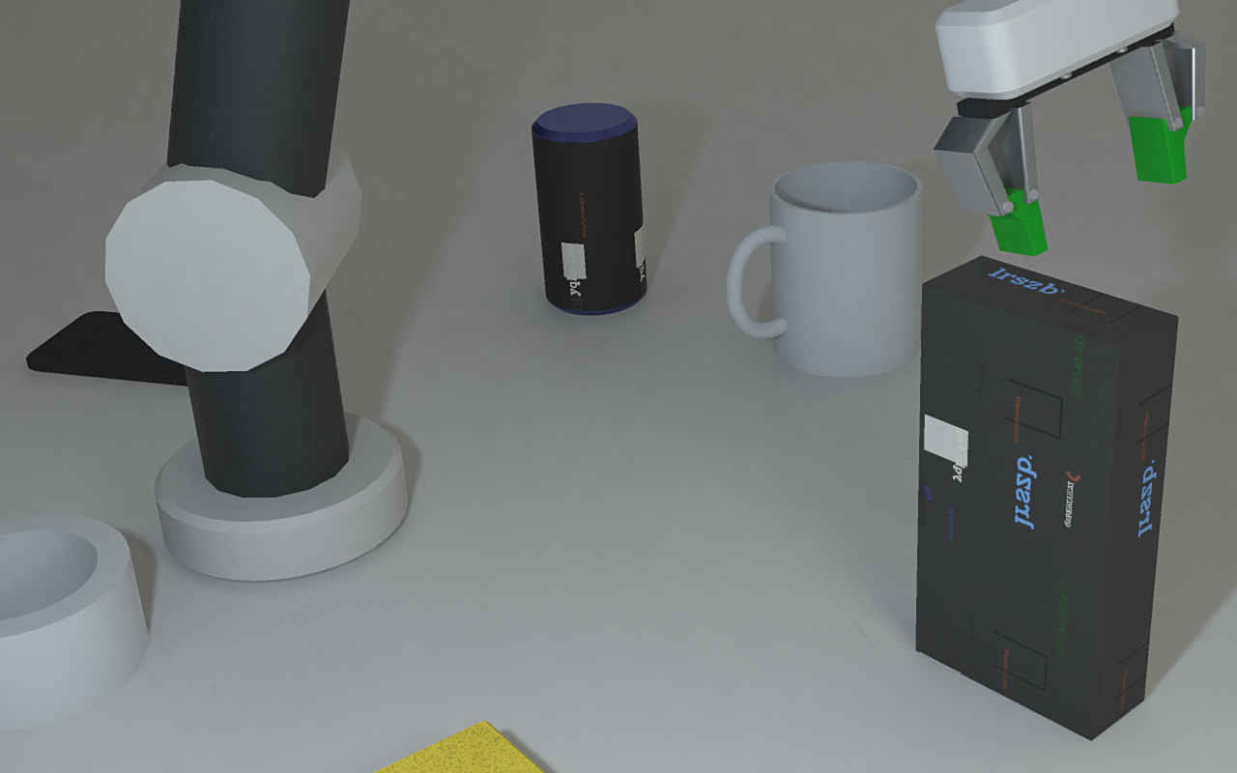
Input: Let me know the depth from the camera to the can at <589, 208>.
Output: 1.089 metres
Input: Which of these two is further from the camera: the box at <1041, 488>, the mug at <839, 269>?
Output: the mug
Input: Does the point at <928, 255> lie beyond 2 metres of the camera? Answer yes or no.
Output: no
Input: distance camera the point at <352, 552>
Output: 0.872 metres
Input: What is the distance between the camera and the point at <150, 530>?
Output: 0.918 metres
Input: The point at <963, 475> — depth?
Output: 0.722 metres
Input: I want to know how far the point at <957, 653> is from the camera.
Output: 0.763 metres
